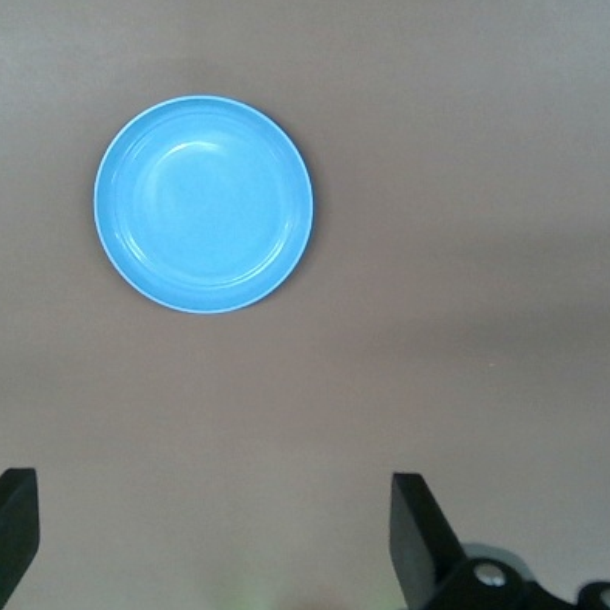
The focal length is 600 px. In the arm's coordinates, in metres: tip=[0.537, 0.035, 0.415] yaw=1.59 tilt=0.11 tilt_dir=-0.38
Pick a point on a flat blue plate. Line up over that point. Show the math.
Flat blue plate: pixel (205, 205)
Where the gripper would land: (262, 235)
Gap right in the picture ≈ -0.053 m
Gap up in the picture ≈ 0.029 m
Picture right, in the arm's axes = (cos(yaw), sin(yaw)) = (cos(1.59), sin(1.59)) = (-0.019, 1.000)
Picture up, in the arm's axes = (-sin(yaw), cos(yaw)) = (-1.000, -0.019)
Move = gap right · picture right + gap up · picture up = -0.053 · (-0.019, 1.000) + 0.029 · (-1.000, -0.019) = (-0.028, -0.054) m
Goal = tip + move = (0.537, 0.035) + (-0.028, -0.054) = (0.509, -0.019) m
Length of the move = √((-0.028)² + (-0.054)²) = 0.061 m
Lined up before moving (within 0.02 m)? 0.061 ≥ 0.02, so no
